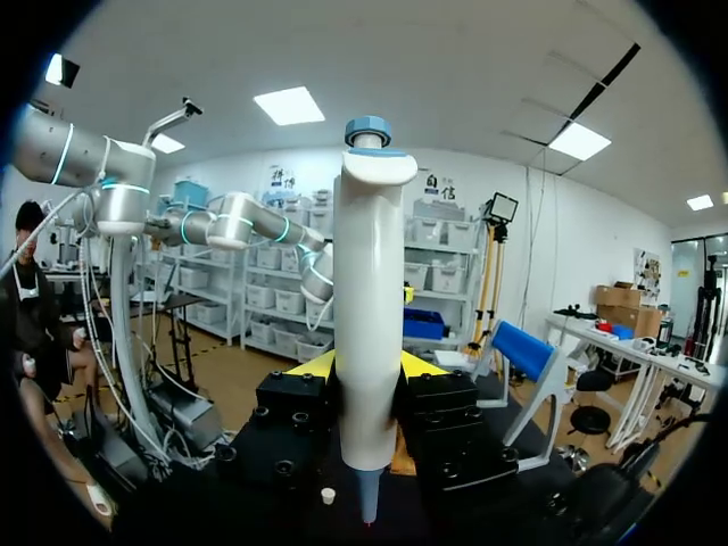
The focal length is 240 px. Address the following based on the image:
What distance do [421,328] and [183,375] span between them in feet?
7.12

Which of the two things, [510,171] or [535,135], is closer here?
[535,135]

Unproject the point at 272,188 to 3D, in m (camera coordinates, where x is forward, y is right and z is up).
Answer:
(2.905, -1.289, 1.043)

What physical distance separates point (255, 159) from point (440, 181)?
2.58 m

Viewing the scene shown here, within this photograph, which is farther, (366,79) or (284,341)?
(284,341)

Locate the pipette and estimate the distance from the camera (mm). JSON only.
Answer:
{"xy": [366, 320], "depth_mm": 77}

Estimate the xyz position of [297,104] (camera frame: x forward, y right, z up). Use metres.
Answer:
(1.886, -0.701, 1.590)

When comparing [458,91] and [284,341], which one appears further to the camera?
[284,341]

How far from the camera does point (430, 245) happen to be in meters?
2.08

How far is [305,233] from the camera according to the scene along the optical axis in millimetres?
952

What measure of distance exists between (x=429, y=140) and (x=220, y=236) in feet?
8.38

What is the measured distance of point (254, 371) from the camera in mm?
1938

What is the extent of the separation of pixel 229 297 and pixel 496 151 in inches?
139.32

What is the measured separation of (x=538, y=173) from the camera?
240.3 centimetres

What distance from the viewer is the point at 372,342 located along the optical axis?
77 mm

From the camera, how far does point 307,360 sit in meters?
2.10

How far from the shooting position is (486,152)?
7.940 ft

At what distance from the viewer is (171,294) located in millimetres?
1351
